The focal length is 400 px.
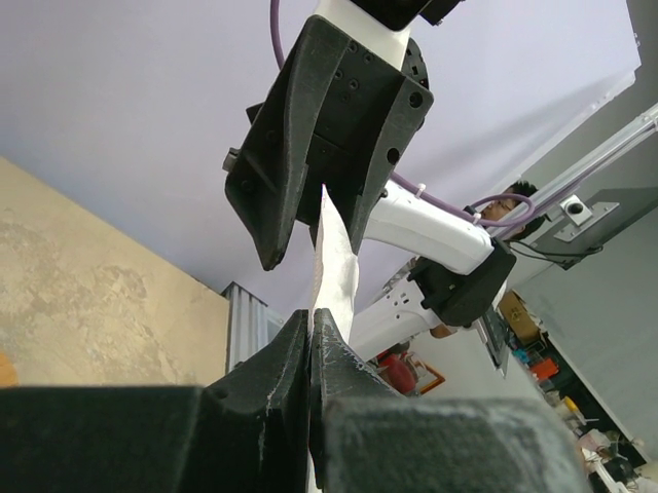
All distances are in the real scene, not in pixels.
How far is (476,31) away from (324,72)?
0.608 metres

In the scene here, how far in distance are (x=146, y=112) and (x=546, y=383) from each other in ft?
9.872

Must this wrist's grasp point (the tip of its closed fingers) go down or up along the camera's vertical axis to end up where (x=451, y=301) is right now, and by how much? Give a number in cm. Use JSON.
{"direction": "down", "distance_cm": 3.8}

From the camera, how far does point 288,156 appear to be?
176mm

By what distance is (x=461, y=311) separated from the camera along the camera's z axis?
498 mm

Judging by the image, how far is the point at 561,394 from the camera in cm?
268.4

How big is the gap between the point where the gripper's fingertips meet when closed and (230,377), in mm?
66

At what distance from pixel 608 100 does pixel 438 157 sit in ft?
1.294

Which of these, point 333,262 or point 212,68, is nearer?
point 333,262

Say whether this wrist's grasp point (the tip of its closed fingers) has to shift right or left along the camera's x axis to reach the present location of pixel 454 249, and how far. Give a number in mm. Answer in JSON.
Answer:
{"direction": "right", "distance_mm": 142}

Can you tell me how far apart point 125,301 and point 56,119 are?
29.8 cm

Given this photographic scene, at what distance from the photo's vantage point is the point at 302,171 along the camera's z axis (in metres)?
0.178

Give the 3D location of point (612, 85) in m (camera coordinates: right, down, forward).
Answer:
(0.573, -0.338, 0.814)

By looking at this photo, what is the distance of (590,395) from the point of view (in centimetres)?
258.0

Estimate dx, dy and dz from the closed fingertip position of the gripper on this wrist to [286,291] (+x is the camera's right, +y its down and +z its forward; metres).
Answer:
(-0.098, 0.066, 0.739)

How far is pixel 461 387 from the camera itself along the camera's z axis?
290.8cm

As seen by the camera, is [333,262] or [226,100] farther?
[226,100]

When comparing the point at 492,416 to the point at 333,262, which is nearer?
the point at 492,416

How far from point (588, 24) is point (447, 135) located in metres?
0.313

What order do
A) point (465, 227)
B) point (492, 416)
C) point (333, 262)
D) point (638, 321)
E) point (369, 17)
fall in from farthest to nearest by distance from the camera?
1. point (638, 321)
2. point (465, 227)
3. point (369, 17)
4. point (333, 262)
5. point (492, 416)

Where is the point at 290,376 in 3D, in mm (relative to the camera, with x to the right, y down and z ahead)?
(-9, 27, 85)

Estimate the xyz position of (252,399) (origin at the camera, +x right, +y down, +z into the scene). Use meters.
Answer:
(-0.014, 0.026, 0.069)

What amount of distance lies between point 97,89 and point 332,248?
1.973ft

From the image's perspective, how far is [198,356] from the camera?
2.087 ft

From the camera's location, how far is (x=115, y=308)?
1.850 feet

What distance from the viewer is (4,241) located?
0.494 metres

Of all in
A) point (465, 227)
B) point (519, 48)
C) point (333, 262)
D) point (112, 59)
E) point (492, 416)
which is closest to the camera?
point (492, 416)
